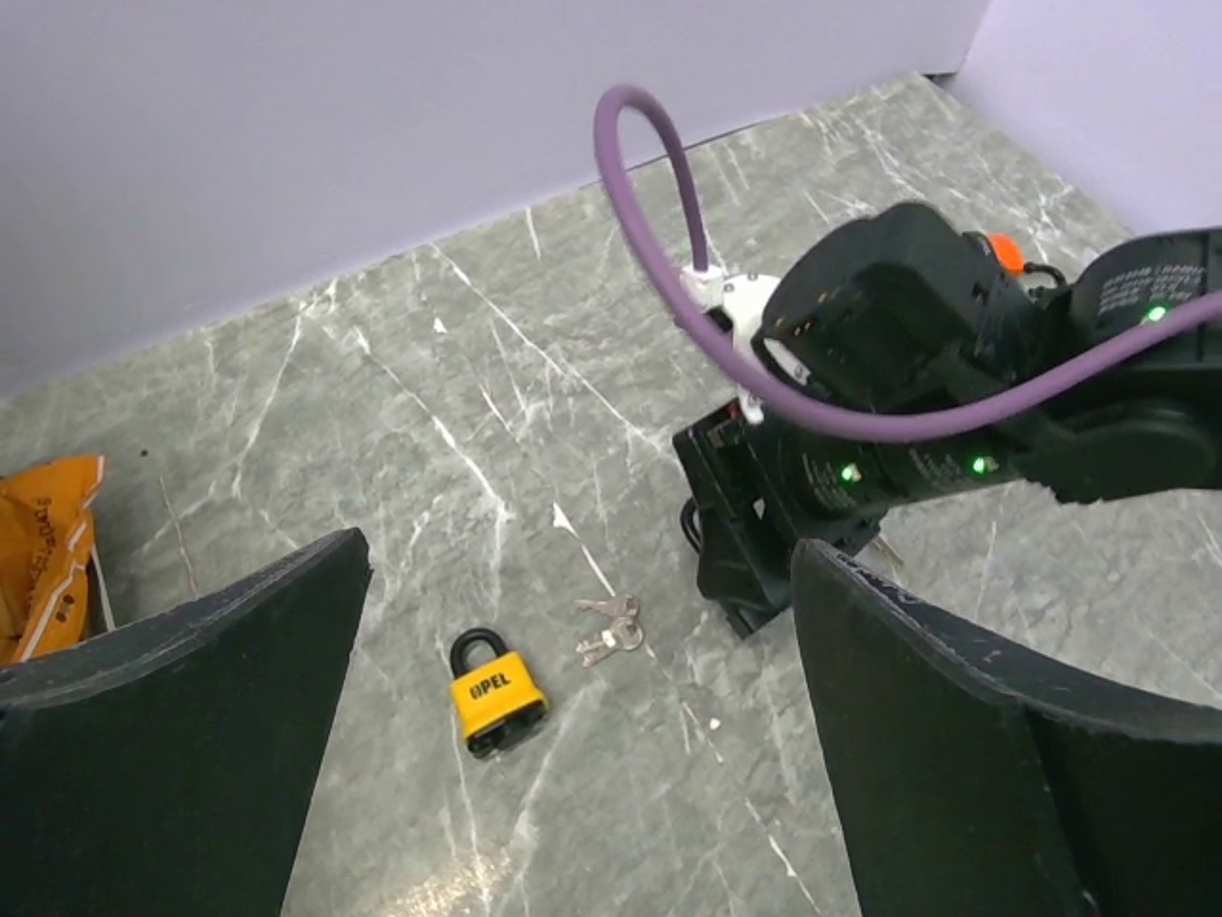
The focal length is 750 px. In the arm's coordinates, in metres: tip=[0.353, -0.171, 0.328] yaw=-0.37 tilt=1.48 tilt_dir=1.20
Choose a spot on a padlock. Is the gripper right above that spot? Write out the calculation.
Padlock: pixel (493, 694)
Going straight down, the gripper lands at: (577, 817)
Error right in the image ≈ -0.049 m
Error up in the image ≈ 0.057 m
Image right, in the arm's axes = (cos(yaw), sin(yaw)) = (cos(-0.37), sin(-0.37)) = (0.932, -0.362)
Image up, in the arm's axes = (-sin(yaw), cos(yaw)) = (0.362, 0.932)
Move = error right × image right + error up × image up = -0.049 × (0.932, -0.362) + 0.057 × (0.362, 0.932) = (-0.025, 0.071) m
New position = tip + move = (0.353, -0.171) + (-0.025, 0.071) = (0.328, -0.100) m
Distance to move = √((-0.025)² + 0.071²) = 0.075 m
Lined up (within 0.02 m)? 0.075 ≥ 0.02, so no
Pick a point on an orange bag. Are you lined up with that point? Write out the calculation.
Orange bag: pixel (42, 554)
Going straight down, the gripper lands at: (577, 817)
Error right in the image ≈ -0.300 m
Error up in the image ≈ 0.115 m
Image right, in the arm's axes = (cos(yaw), sin(yaw)) = (cos(-0.37), sin(-0.37)) = (0.932, -0.362)
Image up, in the arm's axes = (-sin(yaw), cos(yaw)) = (0.362, 0.932)
Move = error right × image right + error up × image up = -0.300 × (0.932, -0.362) + 0.115 × (0.362, 0.932) = (-0.238, 0.216) m
New position = tip + move = (0.353, -0.171) + (-0.238, 0.216) = (0.115, 0.045) m
Distance to move = √((-0.238)² + 0.216²) = 0.321 m
Lined up (within 0.02 m)? 0.321 ≥ 0.02, so no
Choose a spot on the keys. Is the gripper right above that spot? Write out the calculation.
Keys: pixel (608, 633)
Going straight down, the gripper lands at: (577, 817)
Error right in the image ≈ 0.015 m
Error up in the image ≈ 0.105 m
Image right, in the arm's axes = (cos(yaw), sin(yaw)) = (cos(-0.37), sin(-0.37)) = (0.932, -0.362)
Image up, in the arm's axes = (-sin(yaw), cos(yaw)) = (0.362, 0.932)
Move = error right × image right + error up × image up = 0.015 × (0.932, -0.362) + 0.105 × (0.362, 0.932) = (0.052, 0.092) m
New position = tip + move = (0.353, -0.171) + (0.052, 0.092) = (0.405, -0.079) m
Distance to move = √(0.052² + 0.092²) = 0.106 m
Lined up (within 0.02 m)? 0.106 ≥ 0.02, so no
